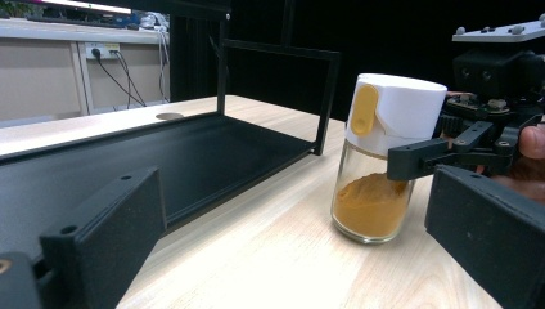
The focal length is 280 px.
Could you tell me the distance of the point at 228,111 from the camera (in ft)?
1.855

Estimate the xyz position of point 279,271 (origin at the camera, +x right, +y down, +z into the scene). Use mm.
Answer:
(5, 78, 188)

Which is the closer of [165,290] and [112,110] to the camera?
[165,290]

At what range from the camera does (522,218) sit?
6.2 centimetres

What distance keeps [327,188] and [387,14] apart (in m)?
0.939

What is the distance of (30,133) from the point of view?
378 mm

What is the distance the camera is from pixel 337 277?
0.187 metres

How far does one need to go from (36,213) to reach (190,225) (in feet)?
0.376

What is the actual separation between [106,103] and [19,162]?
1.478 m

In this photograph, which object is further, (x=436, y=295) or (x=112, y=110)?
(x=112, y=110)

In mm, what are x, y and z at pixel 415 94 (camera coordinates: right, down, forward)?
(86, -36, 166)

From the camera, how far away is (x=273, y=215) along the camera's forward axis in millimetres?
248

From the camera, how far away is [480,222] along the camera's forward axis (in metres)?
0.073

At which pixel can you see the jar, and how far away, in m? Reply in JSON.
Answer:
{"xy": [379, 168], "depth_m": 0.191}

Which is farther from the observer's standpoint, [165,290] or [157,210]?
[165,290]

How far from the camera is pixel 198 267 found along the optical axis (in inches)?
7.29

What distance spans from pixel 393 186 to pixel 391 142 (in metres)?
0.035

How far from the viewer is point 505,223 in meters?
0.066
